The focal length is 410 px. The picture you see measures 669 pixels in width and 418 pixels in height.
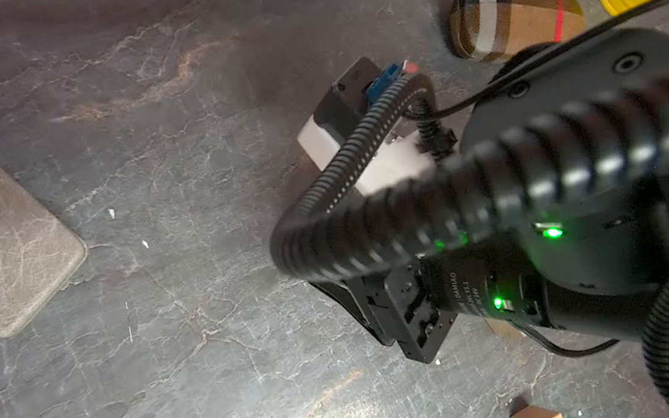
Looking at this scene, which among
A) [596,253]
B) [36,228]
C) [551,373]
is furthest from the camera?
[551,373]

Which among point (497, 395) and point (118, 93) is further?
point (497, 395)

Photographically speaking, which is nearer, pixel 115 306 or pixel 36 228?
pixel 36 228

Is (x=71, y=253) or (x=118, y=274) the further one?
(x=118, y=274)

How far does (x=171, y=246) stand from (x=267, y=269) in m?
0.08

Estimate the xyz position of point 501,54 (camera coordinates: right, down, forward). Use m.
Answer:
(0.149, -0.133, 0.448)

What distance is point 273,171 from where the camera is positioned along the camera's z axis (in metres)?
0.33

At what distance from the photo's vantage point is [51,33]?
25.1cm

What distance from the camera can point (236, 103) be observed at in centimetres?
31.7

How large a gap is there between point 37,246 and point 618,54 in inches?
10.30

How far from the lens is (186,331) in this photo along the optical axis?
268 mm

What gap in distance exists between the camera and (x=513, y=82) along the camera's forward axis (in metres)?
0.18

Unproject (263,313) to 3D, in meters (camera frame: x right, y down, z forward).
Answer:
(-0.055, 0.075, 0.302)

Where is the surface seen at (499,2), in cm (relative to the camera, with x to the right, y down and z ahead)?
(14.1, -17.2, 43.5)

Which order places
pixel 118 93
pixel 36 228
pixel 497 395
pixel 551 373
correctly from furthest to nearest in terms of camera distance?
pixel 551 373, pixel 497 395, pixel 118 93, pixel 36 228

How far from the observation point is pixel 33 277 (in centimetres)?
19.4

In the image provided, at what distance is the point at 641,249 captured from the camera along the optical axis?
6.02 inches

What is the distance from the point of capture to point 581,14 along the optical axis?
0.50 m

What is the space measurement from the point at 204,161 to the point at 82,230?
0.10 metres

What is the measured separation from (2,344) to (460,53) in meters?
0.45

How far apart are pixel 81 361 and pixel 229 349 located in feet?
0.33

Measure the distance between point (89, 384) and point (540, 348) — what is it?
0.43m

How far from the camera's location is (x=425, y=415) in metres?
0.37
